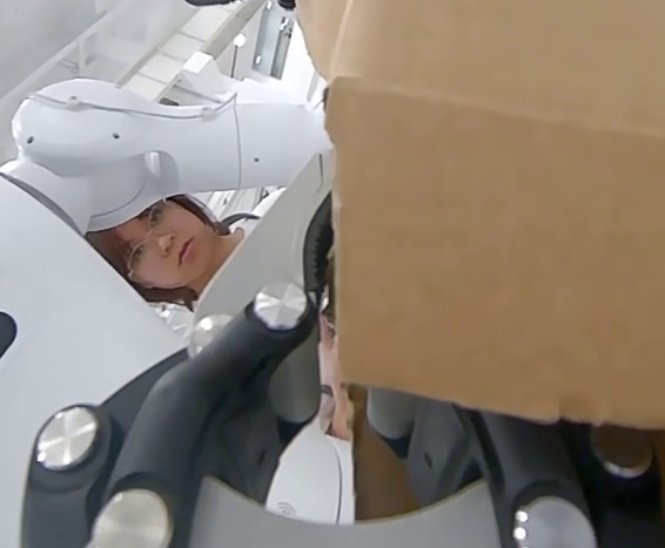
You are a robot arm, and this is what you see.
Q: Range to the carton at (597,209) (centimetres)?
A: 6.7
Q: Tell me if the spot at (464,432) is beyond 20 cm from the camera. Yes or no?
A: no
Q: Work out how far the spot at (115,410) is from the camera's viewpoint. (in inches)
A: 3.4
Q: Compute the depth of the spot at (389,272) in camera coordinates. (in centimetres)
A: 6.7
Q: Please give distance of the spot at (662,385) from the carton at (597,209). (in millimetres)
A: 21
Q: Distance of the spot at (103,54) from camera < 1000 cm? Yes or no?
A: yes
